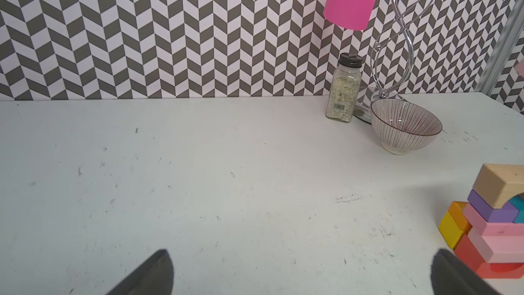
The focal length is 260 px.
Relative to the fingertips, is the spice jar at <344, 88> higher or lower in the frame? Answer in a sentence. The spice jar at <344, 88> is higher in the frame.
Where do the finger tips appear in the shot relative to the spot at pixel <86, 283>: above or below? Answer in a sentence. In the shot, the finger tips are above the spot at pixel <86, 283>.
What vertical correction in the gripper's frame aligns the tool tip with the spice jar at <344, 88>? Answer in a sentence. In the tool frame, the vertical correction needed to align with the spice jar at <344, 88> is 8.7 centimeters down.
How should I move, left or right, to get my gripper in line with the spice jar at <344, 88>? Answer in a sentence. For alignment with the spice jar at <344, 88>, the direction of travel is right.
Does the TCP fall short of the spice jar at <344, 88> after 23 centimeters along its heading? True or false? true
